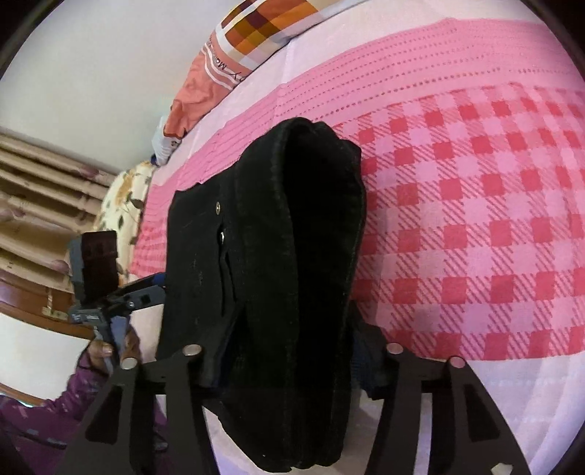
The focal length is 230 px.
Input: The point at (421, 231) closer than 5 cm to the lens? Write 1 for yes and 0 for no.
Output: 0
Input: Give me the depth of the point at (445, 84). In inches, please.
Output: 3.9 in
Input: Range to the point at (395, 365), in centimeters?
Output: 6.7 cm
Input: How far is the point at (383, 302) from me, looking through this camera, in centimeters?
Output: 11.0 cm
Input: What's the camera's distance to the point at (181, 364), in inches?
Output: 2.6 in
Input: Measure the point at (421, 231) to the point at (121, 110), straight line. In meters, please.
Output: 0.996 m
